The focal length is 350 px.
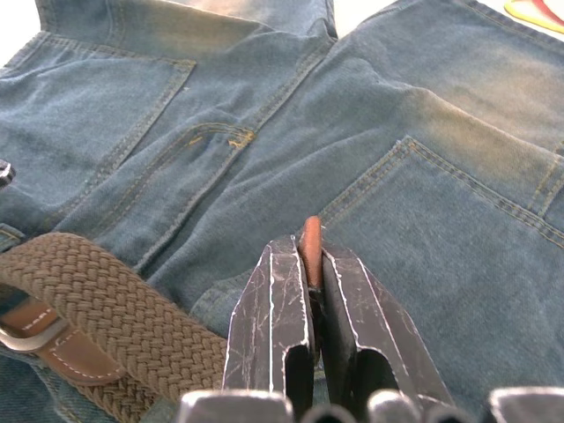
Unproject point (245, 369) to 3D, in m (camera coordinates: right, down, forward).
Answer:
(-0.006, 0.026, 0.056)

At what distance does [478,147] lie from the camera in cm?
23.4

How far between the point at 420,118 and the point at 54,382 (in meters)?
0.262

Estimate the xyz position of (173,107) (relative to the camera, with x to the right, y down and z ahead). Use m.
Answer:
(-0.084, -0.077, 0.259)

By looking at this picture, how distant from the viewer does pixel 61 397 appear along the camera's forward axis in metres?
0.149

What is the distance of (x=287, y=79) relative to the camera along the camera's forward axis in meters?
0.272

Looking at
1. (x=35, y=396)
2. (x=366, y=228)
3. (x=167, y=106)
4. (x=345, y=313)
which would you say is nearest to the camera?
(x=345, y=313)

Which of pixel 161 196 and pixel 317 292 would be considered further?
pixel 161 196

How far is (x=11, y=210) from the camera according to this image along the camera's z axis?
190 mm

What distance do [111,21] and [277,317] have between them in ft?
1.183

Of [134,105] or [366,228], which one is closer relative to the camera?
[366,228]

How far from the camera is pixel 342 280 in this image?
0.072 metres

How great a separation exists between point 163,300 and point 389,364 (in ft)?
0.371

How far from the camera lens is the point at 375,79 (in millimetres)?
263

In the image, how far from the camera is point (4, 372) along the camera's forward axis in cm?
15.3

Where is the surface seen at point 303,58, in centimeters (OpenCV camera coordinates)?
(1.6, -12.4, 28.3)

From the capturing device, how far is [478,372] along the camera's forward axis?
0.515 ft

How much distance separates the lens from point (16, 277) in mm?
129

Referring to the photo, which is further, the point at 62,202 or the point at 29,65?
the point at 29,65

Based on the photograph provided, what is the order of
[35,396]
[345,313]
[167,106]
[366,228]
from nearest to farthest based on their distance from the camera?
[345,313]
[35,396]
[366,228]
[167,106]

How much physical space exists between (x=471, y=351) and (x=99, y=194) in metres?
0.217

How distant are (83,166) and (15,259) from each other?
10.3cm

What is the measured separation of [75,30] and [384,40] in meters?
0.283
